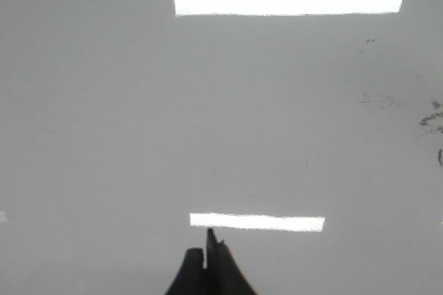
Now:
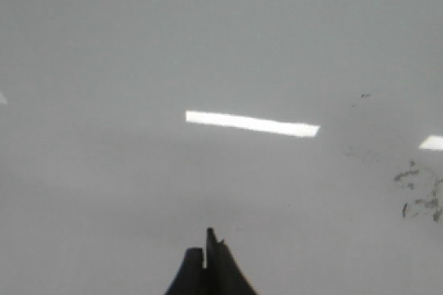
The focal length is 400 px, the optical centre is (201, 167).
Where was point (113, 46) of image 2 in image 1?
[104, 18]
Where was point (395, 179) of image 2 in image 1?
[421, 124]
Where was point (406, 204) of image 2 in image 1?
[441, 150]
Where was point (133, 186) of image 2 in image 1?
[128, 157]
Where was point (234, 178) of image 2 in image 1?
[240, 138]
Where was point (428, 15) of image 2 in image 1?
out of view
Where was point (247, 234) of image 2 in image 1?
[262, 201]
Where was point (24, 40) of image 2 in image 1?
[13, 20]
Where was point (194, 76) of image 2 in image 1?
[188, 38]
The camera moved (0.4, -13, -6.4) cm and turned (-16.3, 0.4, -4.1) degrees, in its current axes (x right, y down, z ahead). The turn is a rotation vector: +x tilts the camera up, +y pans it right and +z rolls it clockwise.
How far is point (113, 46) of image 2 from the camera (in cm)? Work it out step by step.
Same point in image 1: (104, 18)
Lens distortion: small
With the camera's turn undone = (104, 18) rotated by (16.3, -0.4, 4.1) degrees = (101, -140)
Parallax in y = -140 − 46 = -186 px
Pixels from centre = -140 − 167 = -307 px
Depth = (focal length × move down − pixels from centre × move ahead) / parallax = (400 × (-13) − (-307) × (-6.4)) / (-186) = (-5200 − 1964.8) / (-186) = -7164.8 / (-186) = 38.5 cm
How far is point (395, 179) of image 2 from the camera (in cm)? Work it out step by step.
Same point in image 1: (421, 124)
Lens distortion: small
With the camera's turn undone = (421, 124) rotated by (16.3, -0.4, 4.1) degrees = (439, 20)
Parallax in y = 20 − 179 = -159 px
Pixels from centre = 20 − 167 = -147 px
Depth = (focal length × move down − pixels from centre × move ahead) / parallax = (400 × (-13) − (-147) × (-6.4)) / (-159) = (-5200 − 940.8) / (-159) = -6140.8 / (-159) = 38.6 cm
